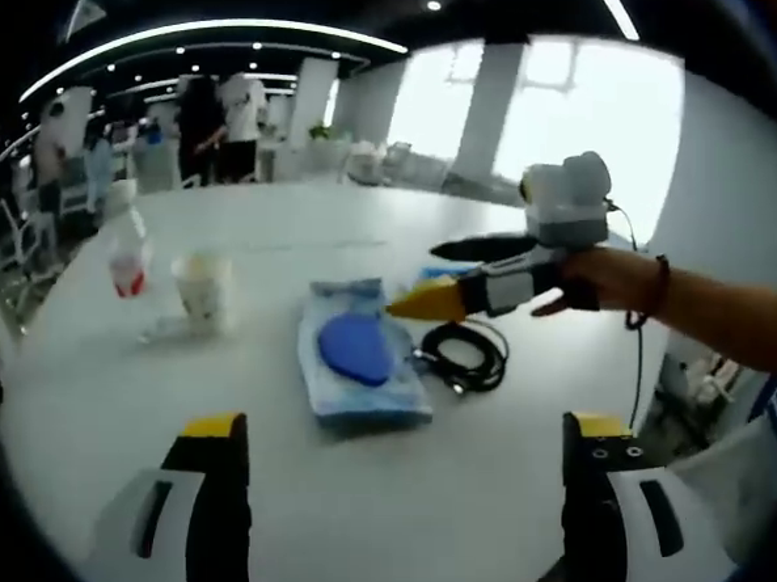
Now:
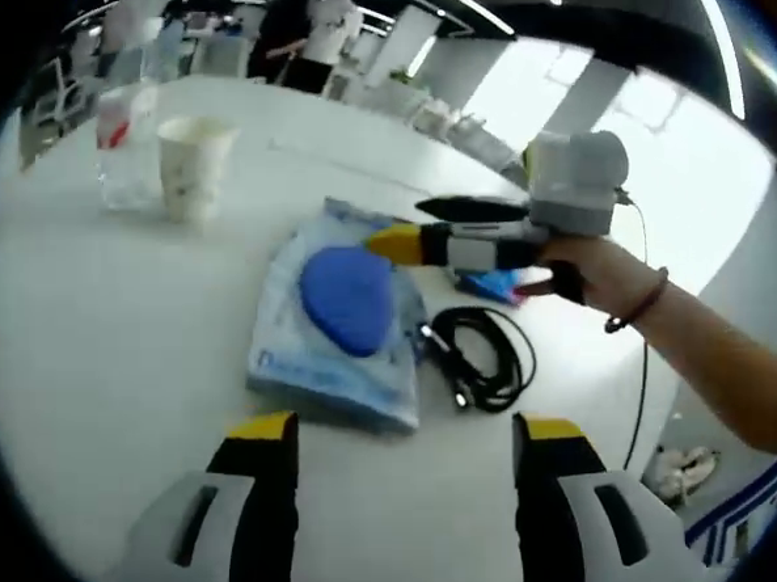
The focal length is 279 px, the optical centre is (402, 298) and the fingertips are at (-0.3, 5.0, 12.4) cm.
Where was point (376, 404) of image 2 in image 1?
[401, 407]
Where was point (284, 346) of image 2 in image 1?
[329, 393]
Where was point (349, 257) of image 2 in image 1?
[346, 321]
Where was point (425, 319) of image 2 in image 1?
[414, 344]
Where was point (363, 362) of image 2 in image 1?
[382, 387]
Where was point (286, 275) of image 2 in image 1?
[309, 349]
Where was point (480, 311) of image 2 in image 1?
[453, 324]
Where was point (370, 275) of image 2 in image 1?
[365, 328]
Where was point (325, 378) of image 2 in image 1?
[362, 403]
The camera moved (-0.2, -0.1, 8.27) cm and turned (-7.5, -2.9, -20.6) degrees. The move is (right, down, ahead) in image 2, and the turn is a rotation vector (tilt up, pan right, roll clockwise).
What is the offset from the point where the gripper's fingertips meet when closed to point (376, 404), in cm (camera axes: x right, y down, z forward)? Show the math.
In image 1: (401, 407)
Lens distortion: small
With the camera's turn undone = (401, 407) rotated by (7.5, 2.9, 20.6) degrees = (384, 363)
Shift in y = 363 - 404 = -41 px
Pixels from centre = 363 - 298 = 65 px
Depth = (focal length * move down - pixels from centre * move ahead) / shift = (279 * (-0.1) - 65 * 8.27) / (-41) = (-27.9 - 537.55) / (-41) = -565.45 / (-41) = 13.8 cm
Right of the camera ~ -1.4 cm
Down from the camera ~ 5.6 cm
From the fingertips = (right, down, depth) - fingertips = (-1.4, 5.6, 13.8) - (-0.3, 5.0, 12.4) = (-1.1, 0.6, 1.4) cm
Is that point where the fingertips would close? maybe
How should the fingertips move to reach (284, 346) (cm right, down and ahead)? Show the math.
In image 1: (329, 393)
Lens distortion: small
With the camera's turn undone = (329, 393) rotated by (7.5, 2.9, 20.6) degrees = (324, 326)
Shift in x = 324 - 284 = 40 px
Pixels from centre = 324 - 402 = -78 px
Depth = (focal length * move right - pixels from centre * move ahead) / shift = (279 * (-0.2) - (-78) * 8.27) / 40 = (-55.8 - (-645.06)) / 40 = 589.26 / 40 = 14.7 cm
Right of the camera ~ -6.7 cm
Down from the camera ~ 2.8 cm
From the fingertips = (right, down, depth) - fingertips = (-6.7, 2.8, 14.7) - (-0.3, 5.0, 12.4) = (-6.4, -2.2, 2.3) cm
Is that point where the fingertips would close? no
